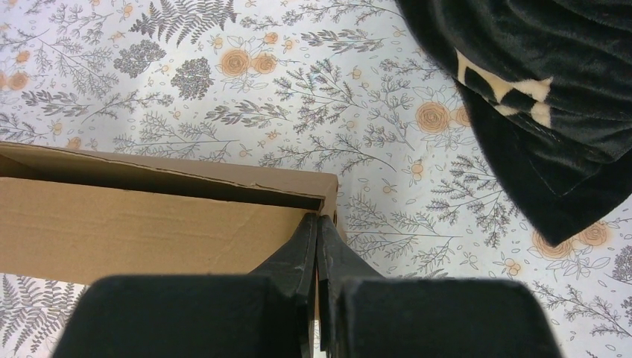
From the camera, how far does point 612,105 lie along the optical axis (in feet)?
0.94

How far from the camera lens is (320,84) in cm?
40.5

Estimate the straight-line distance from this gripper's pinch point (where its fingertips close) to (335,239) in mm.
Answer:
42

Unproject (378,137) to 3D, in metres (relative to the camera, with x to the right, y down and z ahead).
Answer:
(0.071, -0.053, 0.382)

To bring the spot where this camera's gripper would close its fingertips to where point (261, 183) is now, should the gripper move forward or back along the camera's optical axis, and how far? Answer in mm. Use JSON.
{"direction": "forward", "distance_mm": 32}

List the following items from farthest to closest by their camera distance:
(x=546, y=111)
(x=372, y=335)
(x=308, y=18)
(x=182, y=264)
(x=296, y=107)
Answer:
(x=308, y=18), (x=296, y=107), (x=546, y=111), (x=182, y=264), (x=372, y=335)

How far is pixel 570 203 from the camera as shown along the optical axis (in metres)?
0.34

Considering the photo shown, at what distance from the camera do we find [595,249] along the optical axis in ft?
1.08

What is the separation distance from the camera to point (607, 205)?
1.078ft

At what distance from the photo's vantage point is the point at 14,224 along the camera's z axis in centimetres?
19.9

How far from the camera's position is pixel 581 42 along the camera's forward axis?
265mm

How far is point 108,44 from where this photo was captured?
0.45 meters

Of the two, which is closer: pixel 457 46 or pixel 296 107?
pixel 457 46

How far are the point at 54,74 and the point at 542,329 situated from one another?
0.60 meters

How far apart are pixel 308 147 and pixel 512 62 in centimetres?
22.8

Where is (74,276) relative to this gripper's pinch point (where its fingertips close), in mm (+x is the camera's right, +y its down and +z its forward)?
(-148, 38, 44)

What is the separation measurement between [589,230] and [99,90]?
0.62m

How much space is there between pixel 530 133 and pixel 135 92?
0.49 meters

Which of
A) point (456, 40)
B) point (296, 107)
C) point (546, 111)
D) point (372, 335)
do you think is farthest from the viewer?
point (296, 107)

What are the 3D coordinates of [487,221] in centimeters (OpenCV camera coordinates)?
(18.2, 4.2, 34.8)

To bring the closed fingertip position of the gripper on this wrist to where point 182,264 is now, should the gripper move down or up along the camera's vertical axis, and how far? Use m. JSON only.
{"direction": "down", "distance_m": 0.029}

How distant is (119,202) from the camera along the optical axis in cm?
19.3

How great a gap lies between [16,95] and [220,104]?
0.30m

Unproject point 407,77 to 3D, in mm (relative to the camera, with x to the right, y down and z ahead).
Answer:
(108, -129, 395)

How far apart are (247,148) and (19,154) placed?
219mm

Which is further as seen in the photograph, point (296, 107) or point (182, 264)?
point (296, 107)

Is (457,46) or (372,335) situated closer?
(372,335)
